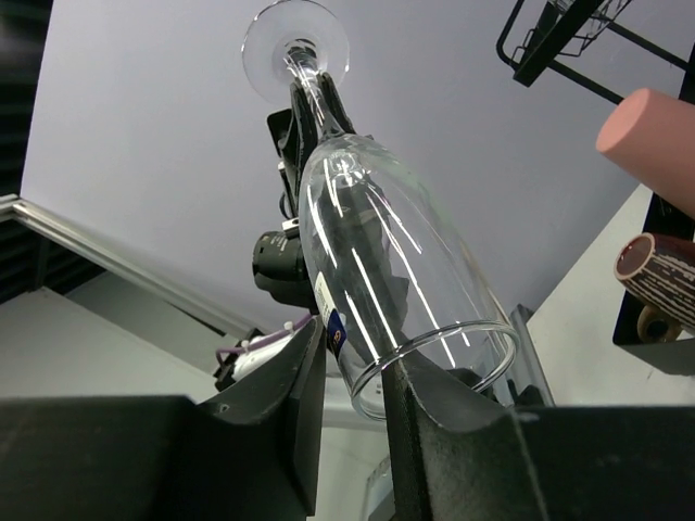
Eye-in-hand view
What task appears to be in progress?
Robotic handling of a stemmed glass.
Calculate the distance from the point at (571,284) to the point at (161,211). (Unit: cm) No need to be exact.
70 centimeters
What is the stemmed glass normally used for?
Drinking wine or champagne.
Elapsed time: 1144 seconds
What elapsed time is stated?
The stated elapsed time is 1144 seconds.
Okay, the point at (571,284) versus the salmon cylindrical tumbler seen at (652,135): which one's closer to the camera?
the salmon cylindrical tumbler seen at (652,135)
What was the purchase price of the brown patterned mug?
The price of the mug cannot be determined from the photo.
